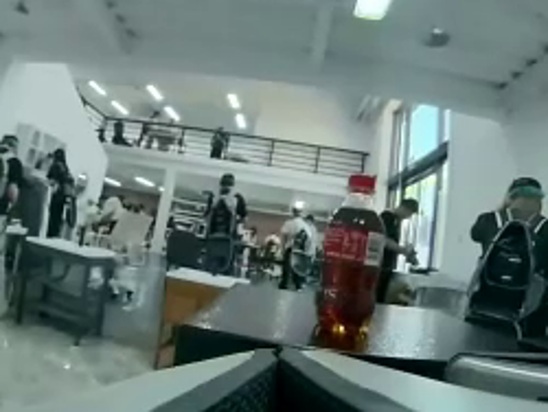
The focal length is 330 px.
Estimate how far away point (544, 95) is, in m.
2.13
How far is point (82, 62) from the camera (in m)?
3.04
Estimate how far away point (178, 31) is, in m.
2.82
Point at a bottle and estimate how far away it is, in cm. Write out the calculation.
Pixel: (349, 268)
Endpoints: (326, 259), (380, 263)
Size in pixels = √((380 - 326)² + (263 - 259)²) = 54 px
Actual size ≈ 5.3 cm
Depth = focal length · actual size / size in pixels = 330 · 5.3 / 54 = 32.4 cm
